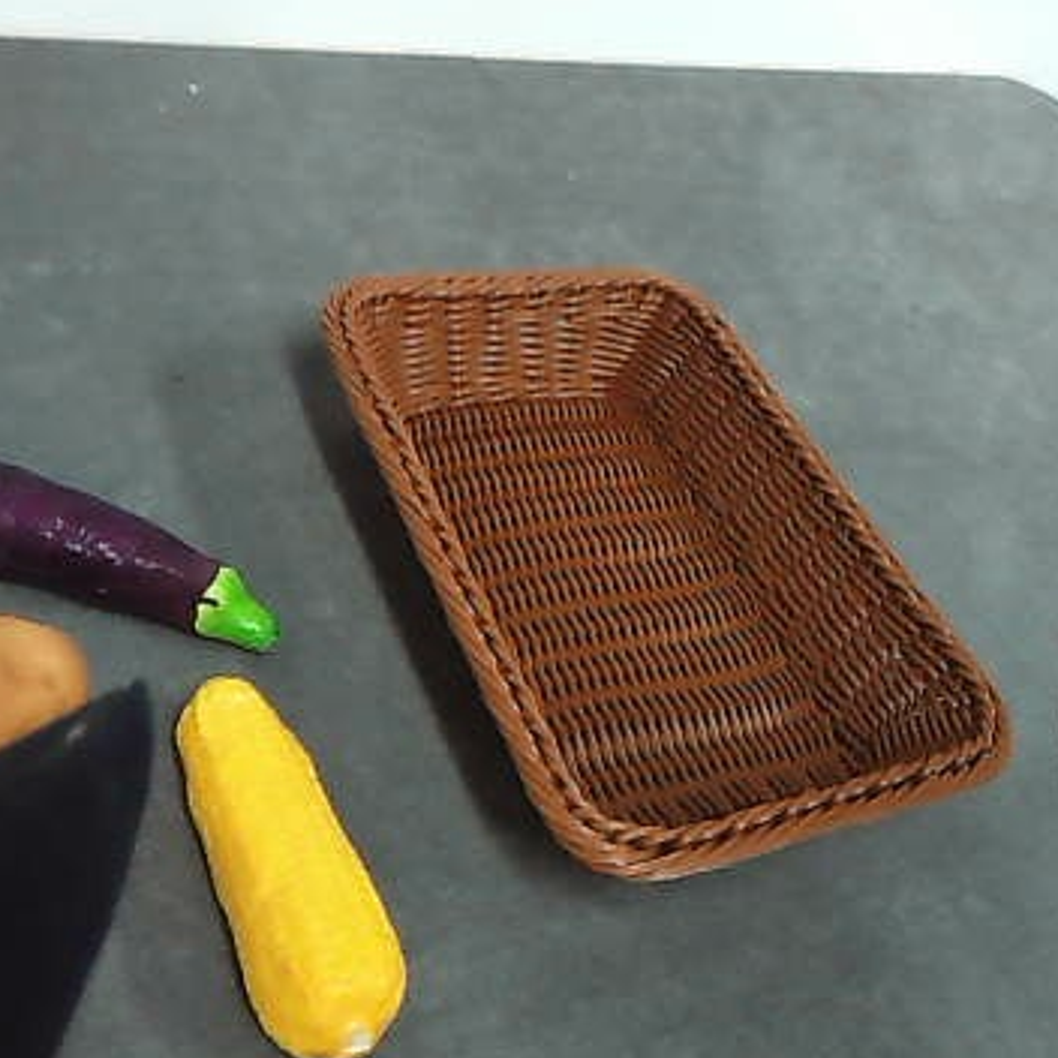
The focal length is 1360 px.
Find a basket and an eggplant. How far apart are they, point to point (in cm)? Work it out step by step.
Basket: at (656, 548), depth ~ 60.4 cm
Eggplant: at (10, 524), depth ~ 47.2 cm
Offset across the image ~ 22.8 cm
Depth offset = 60.4 - 47.2 = 13.2 cm
Distance = sqrt(offset across the image**2 + depth offset**2) = sqrt(22.8**2 + 13.2**2) = 26.3 cm
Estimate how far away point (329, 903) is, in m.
0.398
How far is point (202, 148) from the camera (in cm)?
73.6
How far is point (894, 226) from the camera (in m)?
0.918
